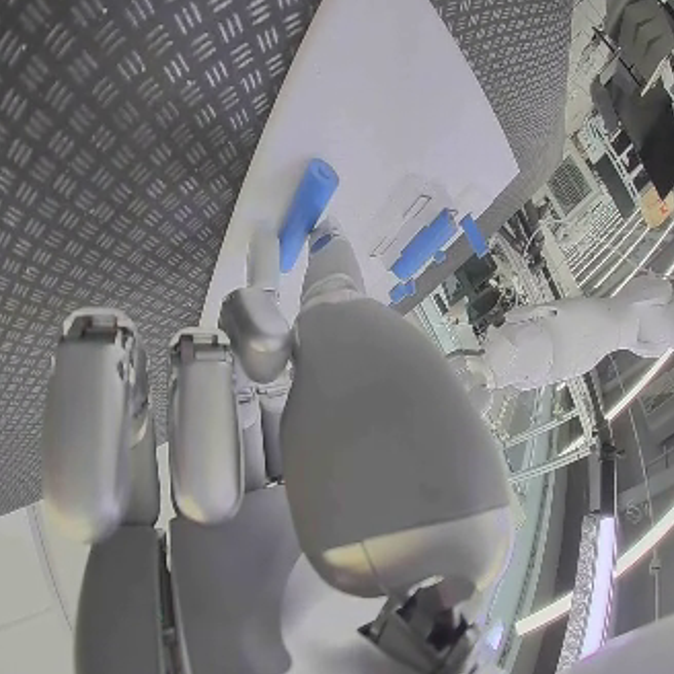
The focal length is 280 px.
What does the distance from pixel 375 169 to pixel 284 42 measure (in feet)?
0.270

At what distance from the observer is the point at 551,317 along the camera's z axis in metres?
0.394

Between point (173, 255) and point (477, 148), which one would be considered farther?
point (477, 148)

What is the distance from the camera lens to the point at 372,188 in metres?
0.152

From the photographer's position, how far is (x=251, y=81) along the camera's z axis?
7.0cm

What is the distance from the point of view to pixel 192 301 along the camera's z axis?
0.476 ft

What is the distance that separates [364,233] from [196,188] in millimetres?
126

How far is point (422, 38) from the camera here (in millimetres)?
82

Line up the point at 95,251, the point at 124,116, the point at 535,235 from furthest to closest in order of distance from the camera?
the point at 535,235 > the point at 95,251 > the point at 124,116

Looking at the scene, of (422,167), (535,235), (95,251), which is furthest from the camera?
(535,235)

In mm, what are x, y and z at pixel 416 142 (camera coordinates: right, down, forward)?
(46, -87, 139)

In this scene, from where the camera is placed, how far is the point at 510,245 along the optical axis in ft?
2.628

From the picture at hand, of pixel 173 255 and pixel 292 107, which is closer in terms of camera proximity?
pixel 292 107

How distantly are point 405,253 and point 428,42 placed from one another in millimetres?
146

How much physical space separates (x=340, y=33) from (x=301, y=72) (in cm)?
1.7

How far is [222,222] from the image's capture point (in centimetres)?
11.4

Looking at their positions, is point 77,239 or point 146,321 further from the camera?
point 146,321

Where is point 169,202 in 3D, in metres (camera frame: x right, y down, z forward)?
(-0.062, -0.040, 0.086)

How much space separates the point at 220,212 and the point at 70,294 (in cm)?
7.3

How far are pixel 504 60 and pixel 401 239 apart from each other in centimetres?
12.8

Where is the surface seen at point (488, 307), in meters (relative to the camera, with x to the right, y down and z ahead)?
(1.084, -0.158, 1.828)

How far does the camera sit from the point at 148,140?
6.4 cm

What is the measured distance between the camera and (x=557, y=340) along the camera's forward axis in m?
0.380
